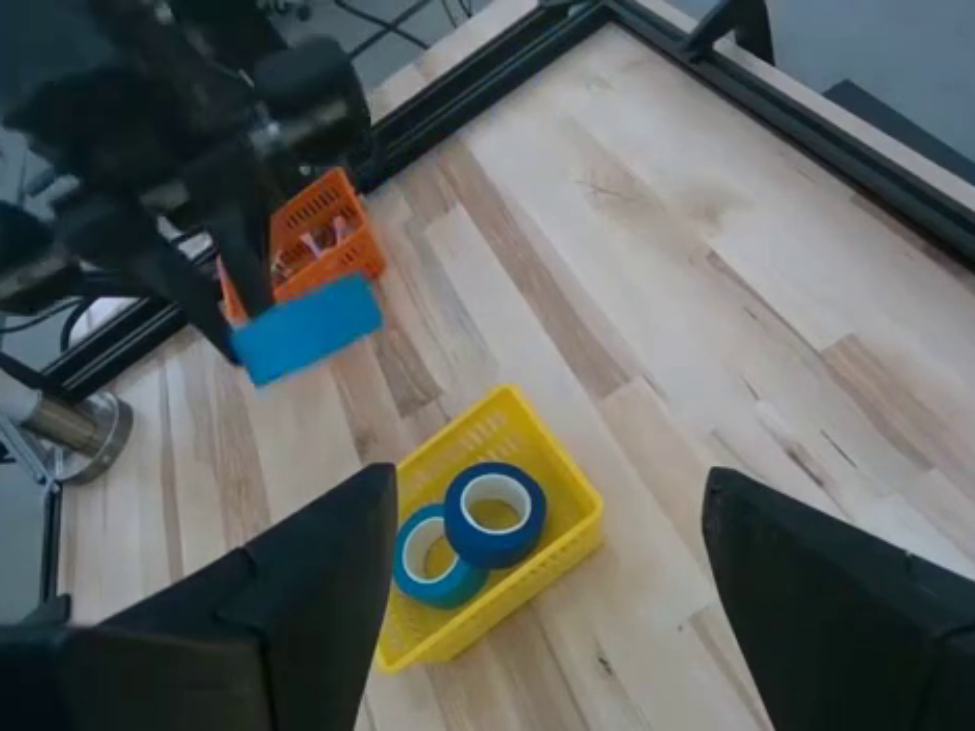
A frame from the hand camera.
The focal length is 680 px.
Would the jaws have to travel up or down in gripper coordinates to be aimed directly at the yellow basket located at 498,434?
down
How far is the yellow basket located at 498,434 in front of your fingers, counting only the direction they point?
0.308 m
